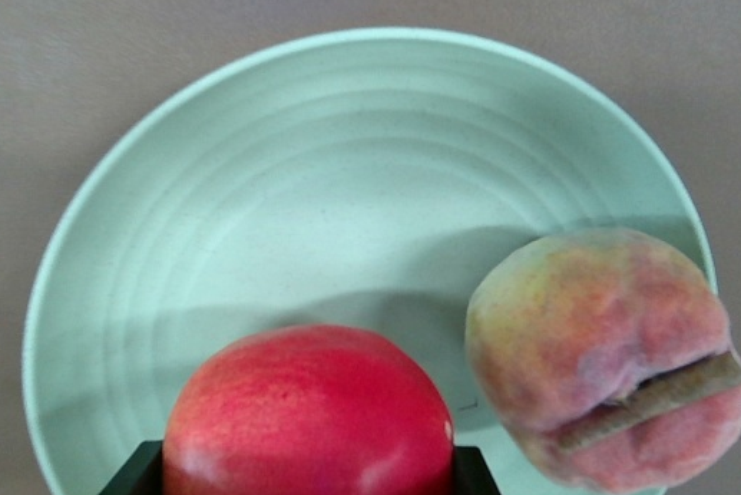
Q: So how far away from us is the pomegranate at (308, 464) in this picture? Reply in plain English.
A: Close to 5.0 inches.
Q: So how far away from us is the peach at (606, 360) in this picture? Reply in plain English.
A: Close to 5.6 inches.
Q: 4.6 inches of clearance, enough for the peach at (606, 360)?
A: Yes
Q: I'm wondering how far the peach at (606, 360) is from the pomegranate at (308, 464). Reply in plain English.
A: 3.1 inches
